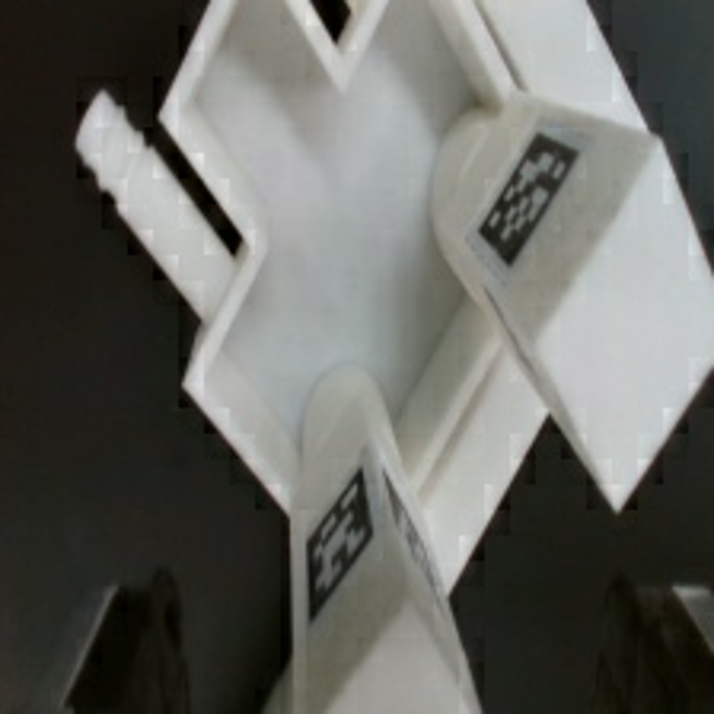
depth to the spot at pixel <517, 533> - 211 mm
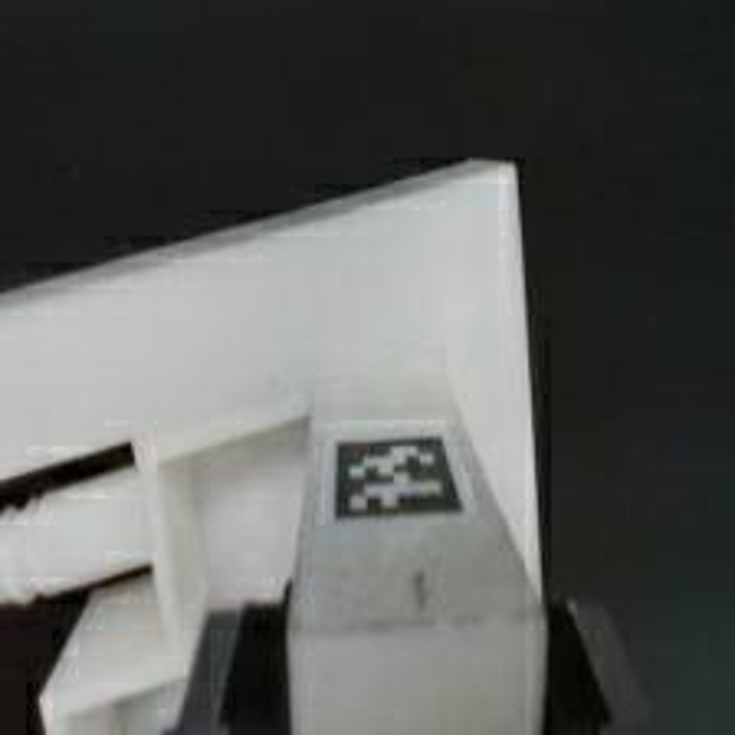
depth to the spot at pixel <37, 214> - 137 mm
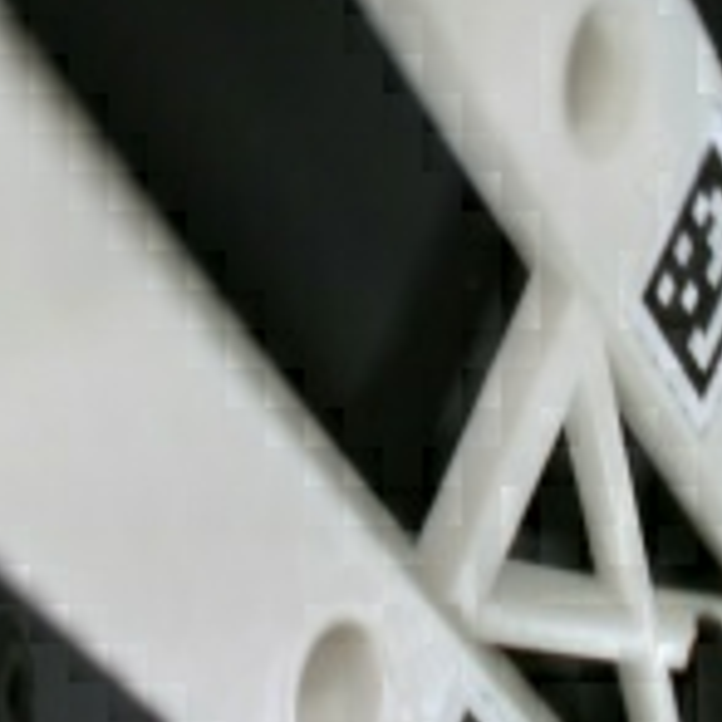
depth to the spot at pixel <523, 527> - 176 mm
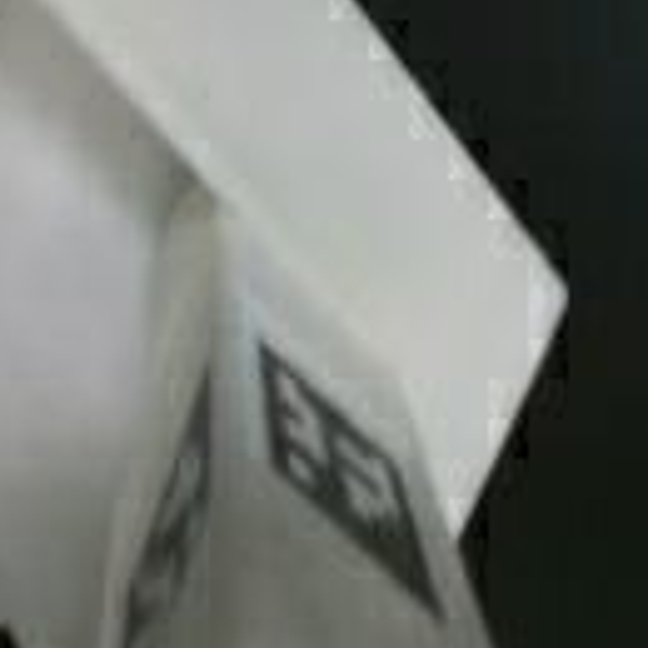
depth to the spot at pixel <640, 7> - 155 mm
